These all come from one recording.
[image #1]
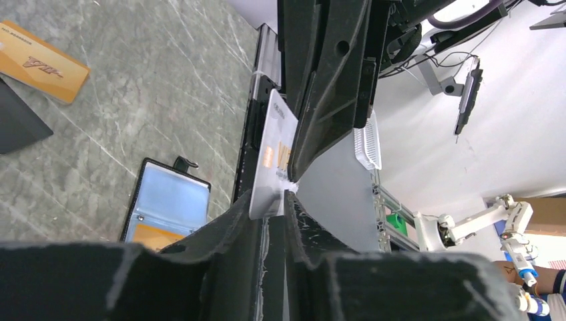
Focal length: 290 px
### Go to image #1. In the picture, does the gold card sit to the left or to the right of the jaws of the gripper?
left

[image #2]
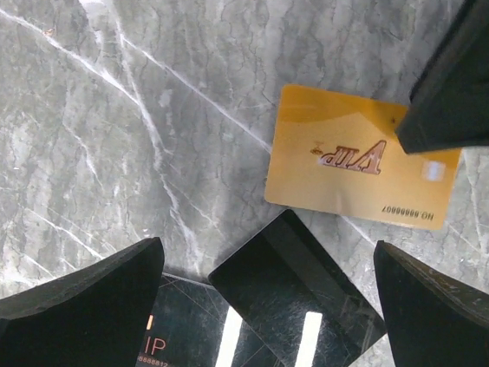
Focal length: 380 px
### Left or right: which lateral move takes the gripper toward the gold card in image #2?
right

